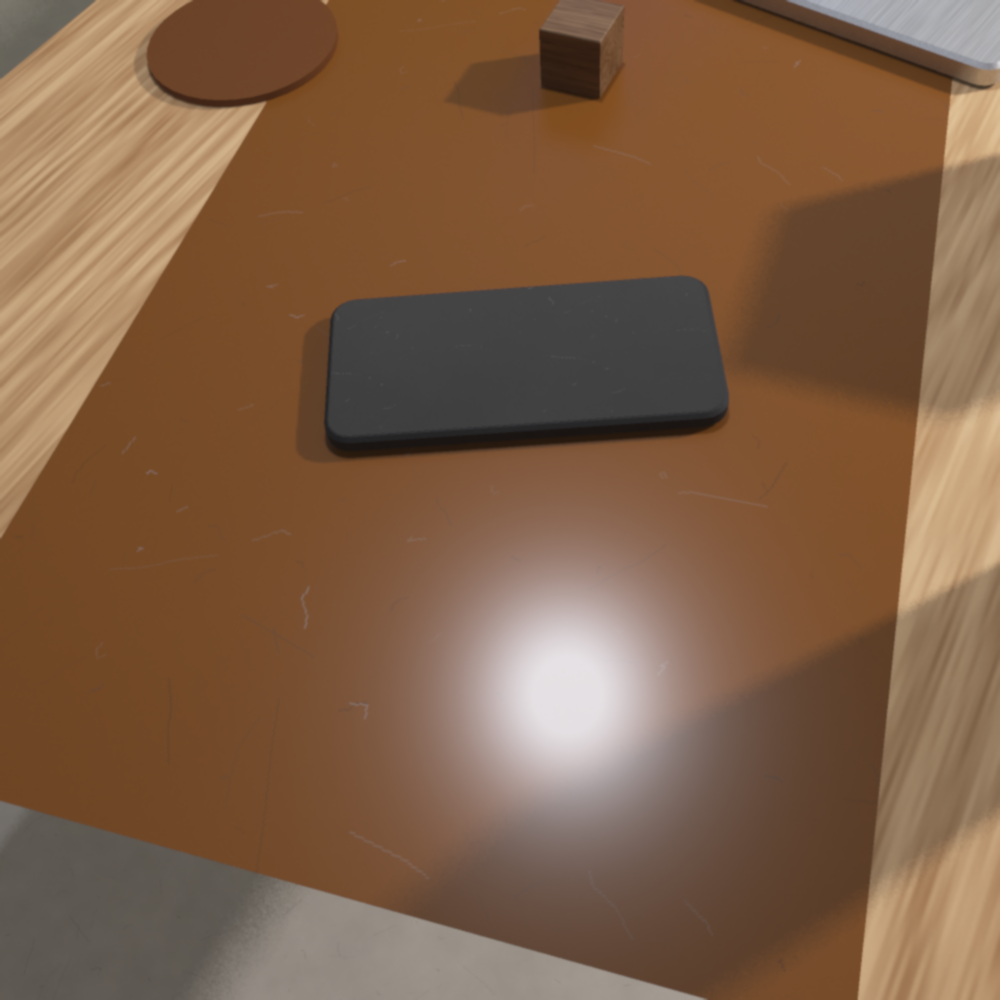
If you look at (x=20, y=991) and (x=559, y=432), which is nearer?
(x=559, y=432)

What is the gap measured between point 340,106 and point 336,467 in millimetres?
211

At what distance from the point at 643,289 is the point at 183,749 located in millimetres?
241

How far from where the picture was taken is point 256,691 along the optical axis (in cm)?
37.0

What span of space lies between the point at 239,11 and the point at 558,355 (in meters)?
0.289

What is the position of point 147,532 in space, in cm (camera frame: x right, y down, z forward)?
(-12.6, 1.2, 40.8)

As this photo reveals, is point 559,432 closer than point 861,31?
Yes

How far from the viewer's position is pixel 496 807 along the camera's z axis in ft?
1.126

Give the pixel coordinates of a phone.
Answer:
(523,364)

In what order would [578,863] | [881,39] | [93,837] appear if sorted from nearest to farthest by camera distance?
1. [578,863]
2. [881,39]
3. [93,837]

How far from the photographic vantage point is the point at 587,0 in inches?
20.56

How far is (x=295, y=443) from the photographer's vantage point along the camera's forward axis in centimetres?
42.6

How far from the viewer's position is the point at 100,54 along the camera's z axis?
574mm

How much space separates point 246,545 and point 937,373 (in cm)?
26.2

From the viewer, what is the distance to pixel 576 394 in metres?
0.420

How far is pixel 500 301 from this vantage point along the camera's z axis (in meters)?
0.449

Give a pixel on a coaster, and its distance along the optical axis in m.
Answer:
(241, 49), 0.561 m

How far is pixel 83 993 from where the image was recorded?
3.670 ft

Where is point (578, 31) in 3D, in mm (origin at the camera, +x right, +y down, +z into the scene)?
(35, -209, 509)
